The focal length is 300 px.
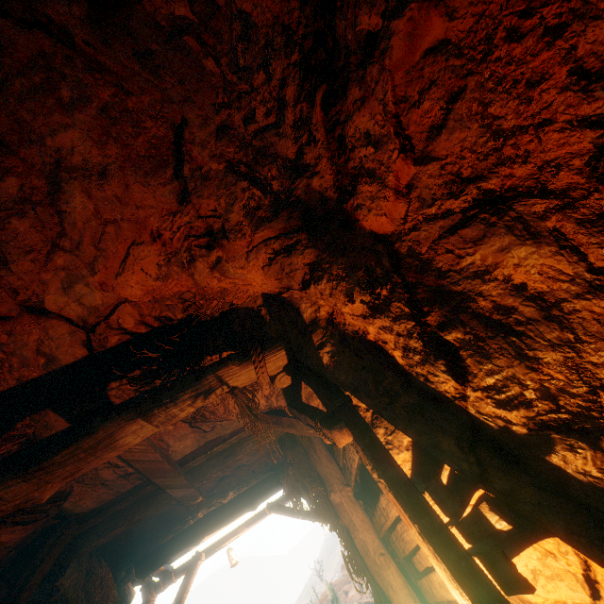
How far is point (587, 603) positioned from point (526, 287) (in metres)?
2.70

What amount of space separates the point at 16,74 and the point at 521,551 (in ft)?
16.0

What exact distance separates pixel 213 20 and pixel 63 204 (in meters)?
1.61

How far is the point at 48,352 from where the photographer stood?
272 cm

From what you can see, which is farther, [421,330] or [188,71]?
[188,71]

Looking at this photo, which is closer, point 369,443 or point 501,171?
point 501,171

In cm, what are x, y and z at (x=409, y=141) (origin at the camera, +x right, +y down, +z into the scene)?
(56, -85, 159)

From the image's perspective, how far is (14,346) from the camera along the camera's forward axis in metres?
2.52

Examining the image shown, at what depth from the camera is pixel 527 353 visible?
1.54 metres

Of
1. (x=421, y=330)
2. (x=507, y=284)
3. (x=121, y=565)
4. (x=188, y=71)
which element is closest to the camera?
(x=507, y=284)

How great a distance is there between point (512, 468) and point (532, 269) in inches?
52.8

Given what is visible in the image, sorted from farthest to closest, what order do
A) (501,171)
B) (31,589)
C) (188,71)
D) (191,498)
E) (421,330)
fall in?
(191,498) > (31,589) > (188,71) > (421,330) > (501,171)

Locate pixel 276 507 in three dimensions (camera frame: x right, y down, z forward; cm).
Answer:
(-72, 569, 837)

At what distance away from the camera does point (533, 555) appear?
2430 millimetres

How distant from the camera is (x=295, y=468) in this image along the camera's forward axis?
20.9ft

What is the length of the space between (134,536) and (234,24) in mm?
7238

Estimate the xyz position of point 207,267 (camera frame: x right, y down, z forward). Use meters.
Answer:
(-0.84, -0.31, 2.68)

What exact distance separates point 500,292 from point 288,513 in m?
8.98

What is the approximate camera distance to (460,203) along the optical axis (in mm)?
1513

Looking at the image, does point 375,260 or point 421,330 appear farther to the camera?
point 375,260

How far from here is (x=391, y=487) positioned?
245 centimetres

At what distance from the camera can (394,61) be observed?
1.39m

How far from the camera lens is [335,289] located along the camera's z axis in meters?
2.33
